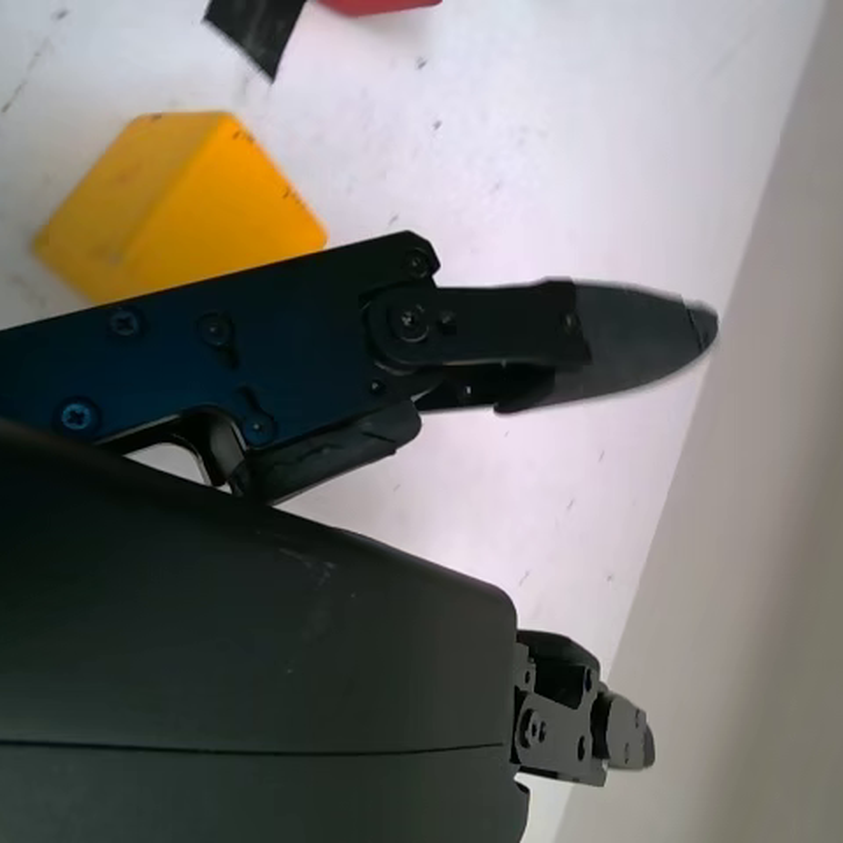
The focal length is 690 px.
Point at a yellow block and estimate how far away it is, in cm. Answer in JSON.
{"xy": [176, 199], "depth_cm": 16.3}
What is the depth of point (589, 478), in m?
0.521
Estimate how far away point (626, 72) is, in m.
0.430
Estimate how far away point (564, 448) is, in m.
0.475
